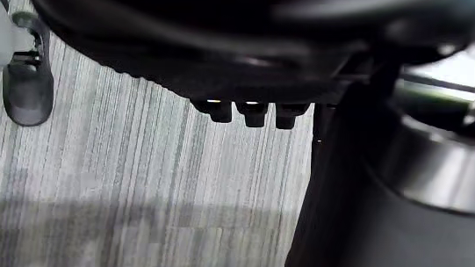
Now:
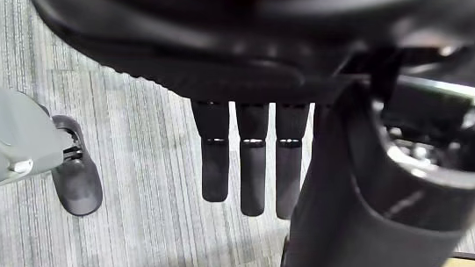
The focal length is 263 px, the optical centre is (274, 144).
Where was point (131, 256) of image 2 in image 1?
[62, 182]
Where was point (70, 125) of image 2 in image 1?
[38, 26]
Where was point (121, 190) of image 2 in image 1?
[73, 114]
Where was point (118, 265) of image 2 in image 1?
[46, 187]
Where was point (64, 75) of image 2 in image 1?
out of view
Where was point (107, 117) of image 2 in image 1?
hidden
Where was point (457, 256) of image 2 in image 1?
out of view
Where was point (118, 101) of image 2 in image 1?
hidden
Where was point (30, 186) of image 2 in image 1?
out of view
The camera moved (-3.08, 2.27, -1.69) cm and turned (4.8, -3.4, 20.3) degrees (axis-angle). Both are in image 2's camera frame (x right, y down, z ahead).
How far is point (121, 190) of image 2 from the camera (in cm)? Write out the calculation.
In image 1: (73, 114)
Lens distortion: small
Corrected for the turn = (73, 114) rotated by (-4.8, 3.4, -20.3) degrees = (101, 203)
Shift in x = 101 − 121 = -20 px
Pixels from centre = 101 − 274 = -173 px
Depth = (focal length × move right − pixels from centre × move ahead) ÷ shift = (263 × (-3.08) − (-173) × (-1.69)) ÷ (-20) = (-810.04 − 292.37) ÷ (-20) = -1102.41 ÷ (-20) = 55.1 cm
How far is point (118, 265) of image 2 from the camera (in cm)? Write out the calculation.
In image 1: (46, 187)
Lens distortion: small
Corrected for the turn = (46, 187) rotated by (-4.8, 3.4, -20.3) degrees = (97, 280)
Shift in x = 97 − 118 = -21 px
Pixels from centre = 97 − 274 = -177 px
Depth = (focal length × move right − pixels from centre × move ahead) ÷ shift = (263 × (-3.08) − (-177) × (-1.69)) ÷ (-21) = (-810.04 − 299.13) ÷ (-21) = -1109.17 ÷ (-21) = 52.8 cm
